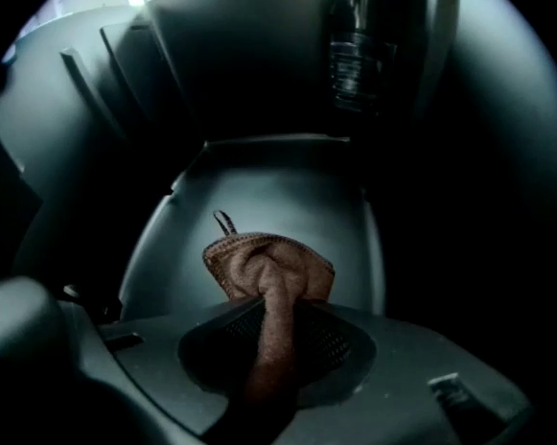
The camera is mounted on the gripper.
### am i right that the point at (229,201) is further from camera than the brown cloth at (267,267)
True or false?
true

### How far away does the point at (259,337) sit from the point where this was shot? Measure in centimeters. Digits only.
8.6

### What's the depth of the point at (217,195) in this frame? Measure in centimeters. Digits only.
18.4

